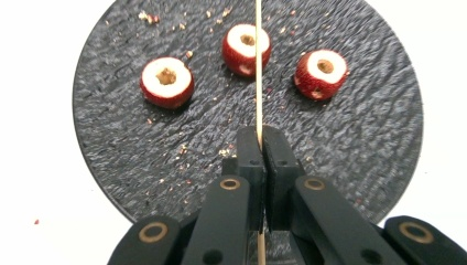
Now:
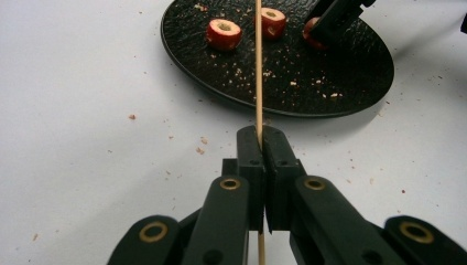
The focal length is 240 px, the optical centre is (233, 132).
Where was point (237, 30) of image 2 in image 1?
[186, 80]
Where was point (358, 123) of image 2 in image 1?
hidden
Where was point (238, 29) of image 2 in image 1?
[188, 76]
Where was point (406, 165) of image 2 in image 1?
out of view
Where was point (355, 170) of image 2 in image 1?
out of view
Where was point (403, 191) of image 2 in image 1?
out of view
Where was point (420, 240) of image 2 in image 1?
on the gripper
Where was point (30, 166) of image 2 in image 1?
out of view
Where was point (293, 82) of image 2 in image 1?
hidden
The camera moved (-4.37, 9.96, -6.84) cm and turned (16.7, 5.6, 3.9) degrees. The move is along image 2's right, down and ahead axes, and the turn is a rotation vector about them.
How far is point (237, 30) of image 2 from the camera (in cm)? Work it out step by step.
Match in image 1: (186, 80)
Lens distortion: small
With the camera's turn undone = (186, 80) rotated by (-16.7, -5.6, -3.9) degrees = (161, 155)
Parallax in y = 155 - 30 = 125 px
Pixels from centre = 155 - 132 = 23 px
Depth = (focal length × move down - pixels from centre × move ahead) / parallax = (240 × 9.96 - 23 × (-6.84)) / 125 = (2390.4 - (-157.32)) / 125 = 2547.72 / 125 = 20.4 cm
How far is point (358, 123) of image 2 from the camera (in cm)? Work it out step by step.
Match in image 1: hidden, so can't triangulate
Depth by eye ≈ 19.0 cm
